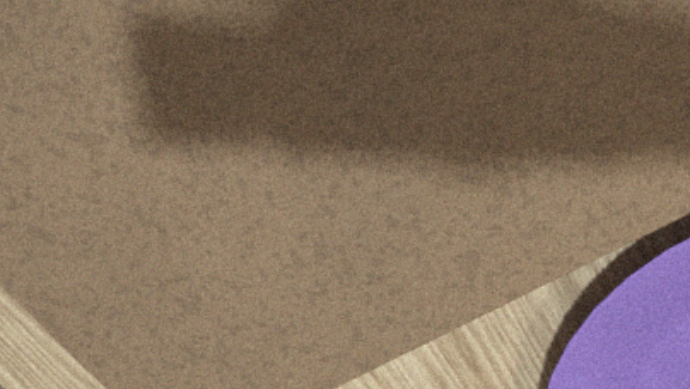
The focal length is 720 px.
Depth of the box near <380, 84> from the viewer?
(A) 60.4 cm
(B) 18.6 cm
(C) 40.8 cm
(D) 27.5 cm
(B)
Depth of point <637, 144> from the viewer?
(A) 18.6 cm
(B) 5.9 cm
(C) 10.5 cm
(A)
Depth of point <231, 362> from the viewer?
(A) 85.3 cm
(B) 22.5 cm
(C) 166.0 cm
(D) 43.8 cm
(B)
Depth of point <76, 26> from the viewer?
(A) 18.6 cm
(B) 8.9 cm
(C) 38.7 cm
(A)
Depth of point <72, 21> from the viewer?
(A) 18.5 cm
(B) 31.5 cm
(A)
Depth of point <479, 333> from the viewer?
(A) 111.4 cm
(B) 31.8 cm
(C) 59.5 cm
(B)
